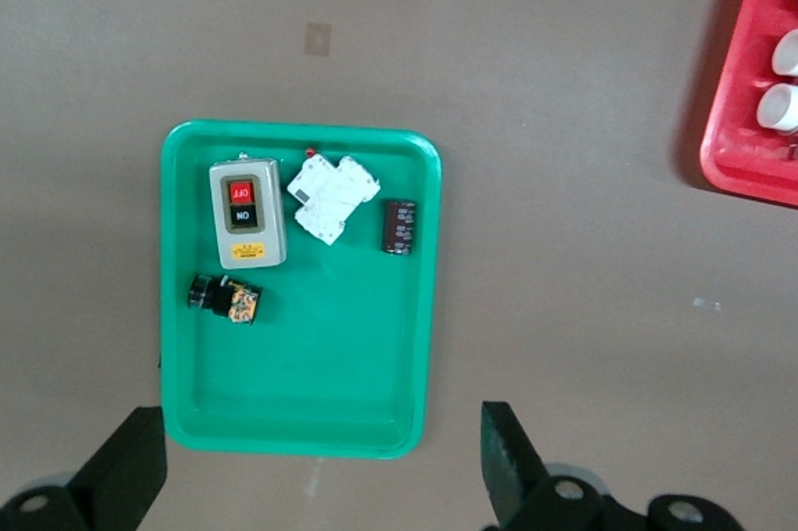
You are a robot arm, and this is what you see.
Q: From this vantage point, how far off is the green tray at pixel 325,375, in inches? Return JSON.
A: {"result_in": 22.0}
Q: Where does the green tray at pixel 325,375 sit laterally compared with the fingertips, in inches? Return JSON. Positive means right.
A: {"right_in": -1.0}
